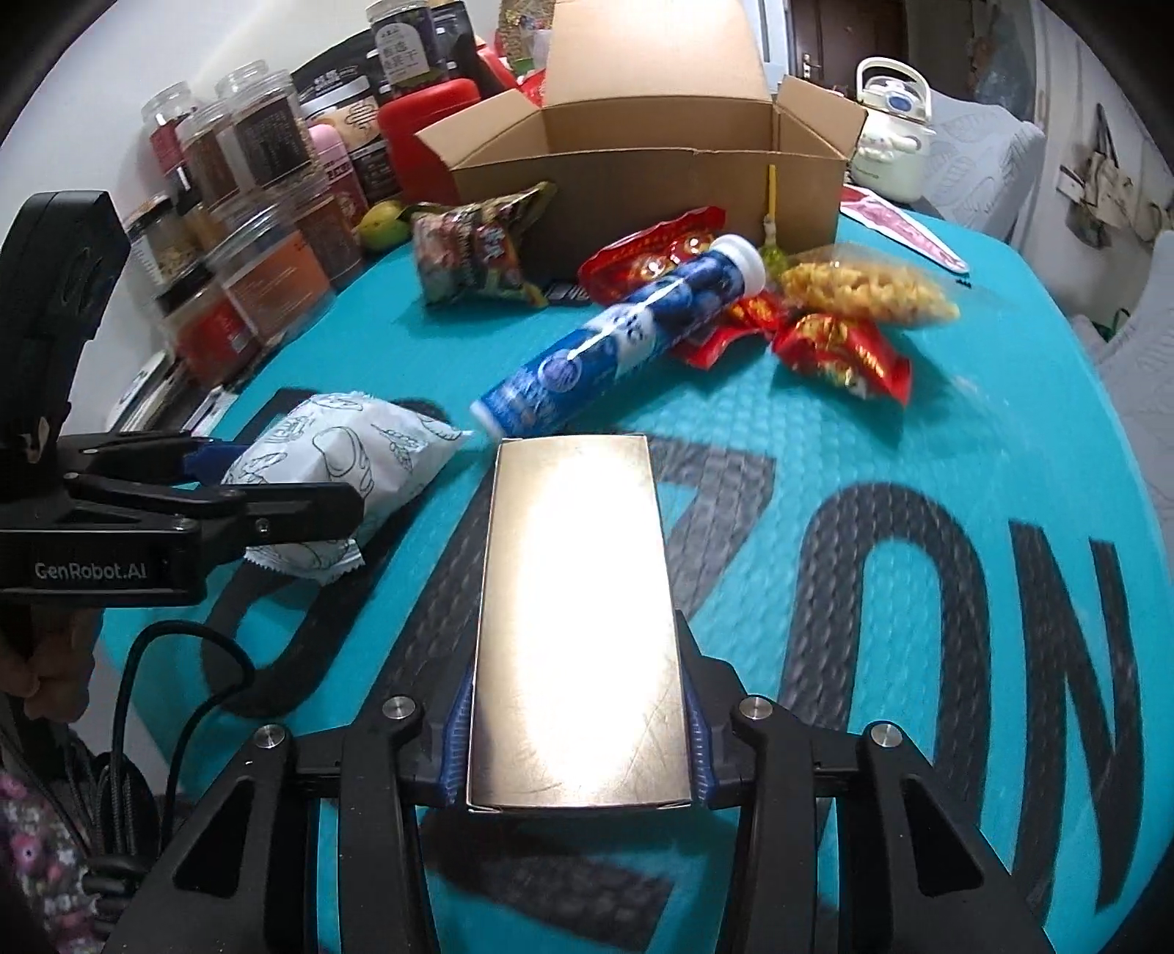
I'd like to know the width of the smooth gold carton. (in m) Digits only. 0.043
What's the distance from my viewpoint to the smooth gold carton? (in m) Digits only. 0.094
